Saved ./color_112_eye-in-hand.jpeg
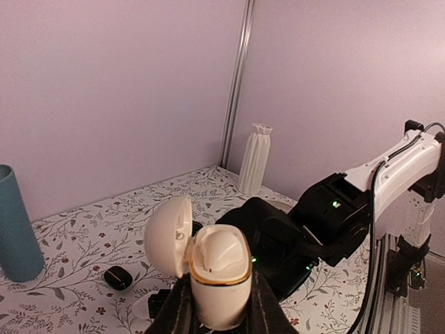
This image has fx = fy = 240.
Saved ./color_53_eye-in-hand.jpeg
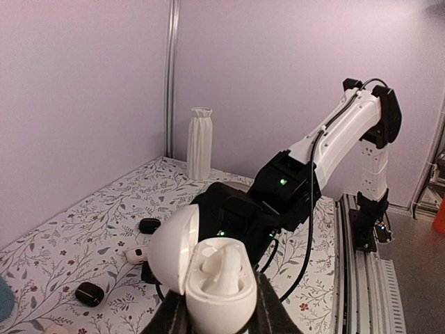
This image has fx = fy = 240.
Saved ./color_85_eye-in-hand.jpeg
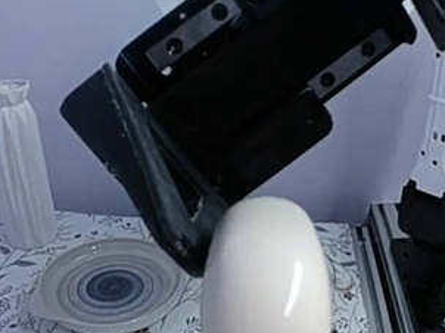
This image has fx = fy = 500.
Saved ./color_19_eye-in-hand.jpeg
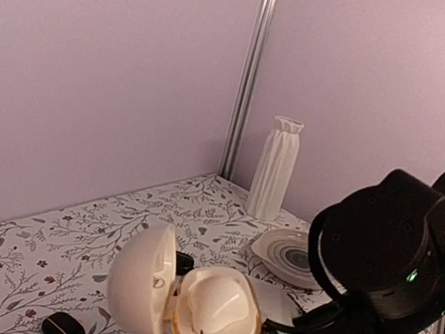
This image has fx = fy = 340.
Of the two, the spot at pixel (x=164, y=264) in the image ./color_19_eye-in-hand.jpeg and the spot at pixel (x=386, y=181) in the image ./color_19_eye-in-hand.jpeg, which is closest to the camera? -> the spot at pixel (x=164, y=264) in the image ./color_19_eye-in-hand.jpeg
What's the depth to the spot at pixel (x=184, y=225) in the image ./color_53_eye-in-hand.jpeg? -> 84 mm
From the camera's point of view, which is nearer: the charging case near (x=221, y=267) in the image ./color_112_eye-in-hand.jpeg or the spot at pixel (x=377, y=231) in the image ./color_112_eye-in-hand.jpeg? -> the charging case near (x=221, y=267) in the image ./color_112_eye-in-hand.jpeg
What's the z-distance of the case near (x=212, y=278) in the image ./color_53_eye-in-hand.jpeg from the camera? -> 70 mm
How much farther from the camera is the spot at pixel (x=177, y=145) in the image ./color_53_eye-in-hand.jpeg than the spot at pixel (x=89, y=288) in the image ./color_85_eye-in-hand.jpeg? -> 384 mm
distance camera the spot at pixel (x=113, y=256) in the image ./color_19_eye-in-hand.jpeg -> 538 mm
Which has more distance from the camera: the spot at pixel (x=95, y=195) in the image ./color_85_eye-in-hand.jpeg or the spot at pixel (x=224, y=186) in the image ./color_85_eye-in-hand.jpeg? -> the spot at pixel (x=95, y=195) in the image ./color_85_eye-in-hand.jpeg
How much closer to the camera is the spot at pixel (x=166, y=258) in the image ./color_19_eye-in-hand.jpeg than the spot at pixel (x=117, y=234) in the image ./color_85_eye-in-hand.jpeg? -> 665 mm
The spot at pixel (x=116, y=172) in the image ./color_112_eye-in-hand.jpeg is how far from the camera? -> 648 mm
